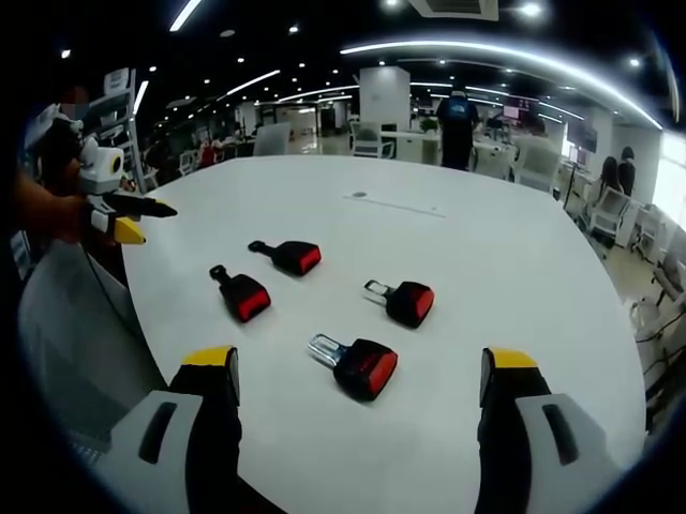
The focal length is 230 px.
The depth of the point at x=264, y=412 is 163 millimeters.
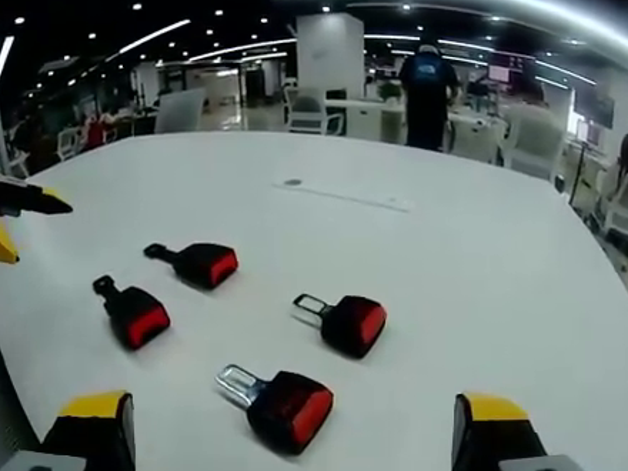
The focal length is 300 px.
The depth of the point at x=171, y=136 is 1486 millimeters.
